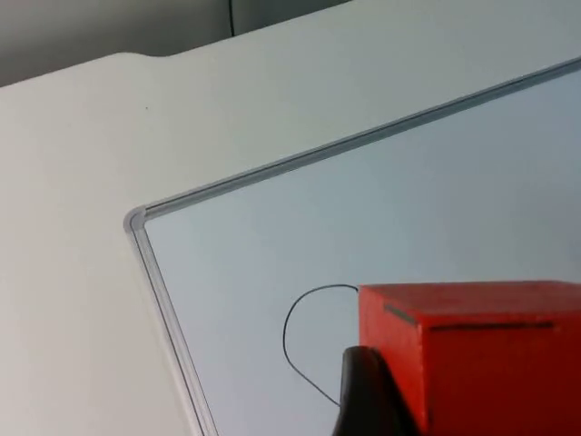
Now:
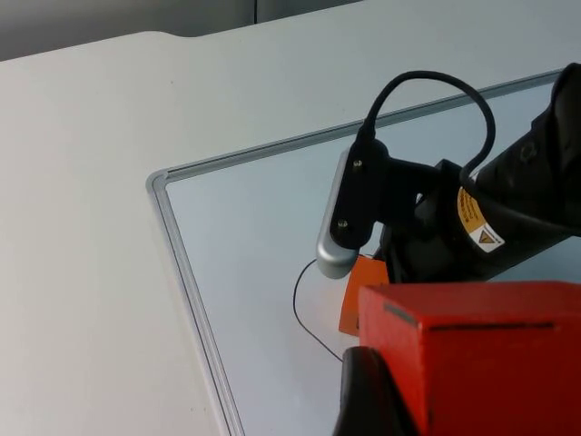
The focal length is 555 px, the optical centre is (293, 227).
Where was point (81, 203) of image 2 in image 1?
[58, 248]
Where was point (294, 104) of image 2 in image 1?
[278, 123]
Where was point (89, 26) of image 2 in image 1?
[61, 50]
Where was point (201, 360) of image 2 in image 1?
[190, 414]
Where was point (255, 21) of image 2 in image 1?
[235, 30]
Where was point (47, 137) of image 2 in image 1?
[21, 177]
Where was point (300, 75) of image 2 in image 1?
[284, 91]
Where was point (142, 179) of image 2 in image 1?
[118, 219]
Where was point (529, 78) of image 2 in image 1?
[526, 78]
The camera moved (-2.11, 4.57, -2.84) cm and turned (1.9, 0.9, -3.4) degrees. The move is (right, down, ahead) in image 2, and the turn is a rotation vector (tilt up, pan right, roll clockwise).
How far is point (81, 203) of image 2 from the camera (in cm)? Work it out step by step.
Match in image 1: (58, 248)
Lens distortion: small
With the camera's turn undone = (58, 248) rotated by (-1.9, -0.9, 3.4) degrees = (46, 252)
Disparity in y = 252 - 203 = 49 px
Pixels from centre = 252 - 227 = 25 px
Depth = (focal length · move down - pixels from centre · move ahead) / disparity = (555 · 4.57 - 25 · (-2.84)) / 49 = (2536.35 - (-71)) / 49 = 2607.35 / 49 = 53.2 cm
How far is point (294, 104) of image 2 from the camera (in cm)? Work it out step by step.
Match in image 1: (278, 123)
Lens distortion: small
With the camera's turn undone = (278, 123) rotated by (-1.9, -0.9, 3.4) degrees = (275, 141)
Disparity in y = 141 - 104 = 37 px
Pixels from centre = 141 - 227 = -86 px
Depth = (focal length · move down - pixels from centre · move ahead) / disparity = (555 · 4.57 - (-86) · (-2.84)) / 37 = (2536.35 - 244.24) / 37 = 2292.11 / 37 = 61.9 cm
